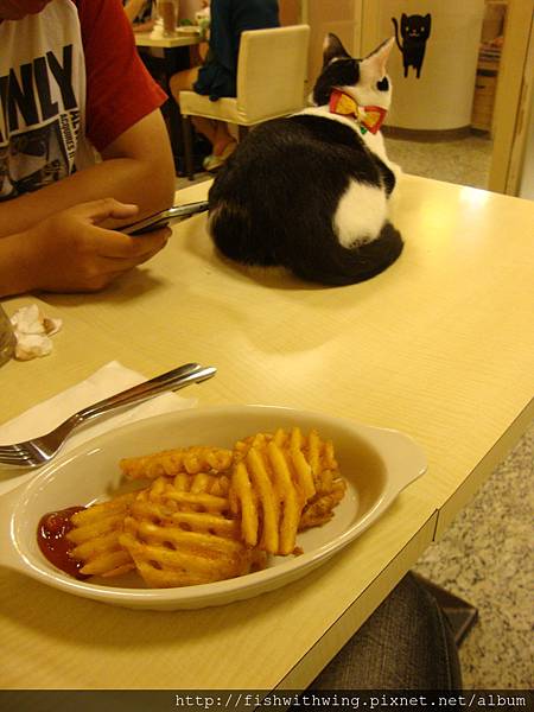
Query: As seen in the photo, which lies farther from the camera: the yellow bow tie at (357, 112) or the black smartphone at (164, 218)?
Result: yellow bow tie
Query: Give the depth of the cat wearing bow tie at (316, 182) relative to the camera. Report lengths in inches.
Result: 30.1
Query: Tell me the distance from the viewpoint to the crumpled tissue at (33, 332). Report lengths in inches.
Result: 26.4
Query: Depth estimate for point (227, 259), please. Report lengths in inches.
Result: 31.9
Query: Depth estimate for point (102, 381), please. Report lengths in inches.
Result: 24.7
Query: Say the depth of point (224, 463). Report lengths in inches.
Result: 19.8
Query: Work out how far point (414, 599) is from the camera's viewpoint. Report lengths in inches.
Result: 28.9
